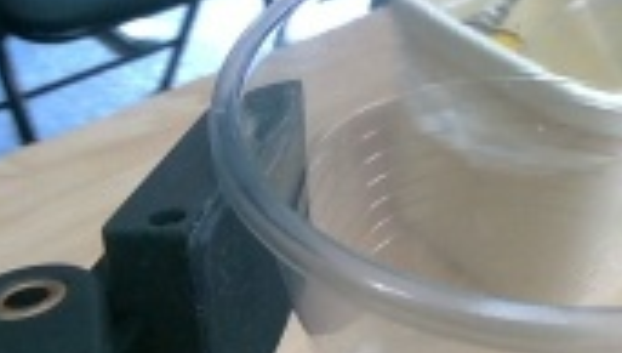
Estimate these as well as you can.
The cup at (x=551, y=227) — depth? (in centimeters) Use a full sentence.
The distance between the lens and the cup at (x=551, y=227) is 13.2 cm.
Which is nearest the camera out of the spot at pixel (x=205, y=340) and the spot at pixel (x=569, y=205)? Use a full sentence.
Comparing how far the spot at pixel (x=205, y=340) and the spot at pixel (x=569, y=205) are from the camera, the nearer is the spot at pixel (x=205, y=340).
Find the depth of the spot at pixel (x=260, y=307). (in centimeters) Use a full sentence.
The z-distance from the camera to the spot at pixel (x=260, y=307) is 9.0 cm.
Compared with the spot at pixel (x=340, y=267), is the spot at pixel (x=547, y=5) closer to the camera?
No.
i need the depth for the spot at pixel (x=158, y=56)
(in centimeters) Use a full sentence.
From the lens, the spot at pixel (x=158, y=56) is about 177.1 cm away.
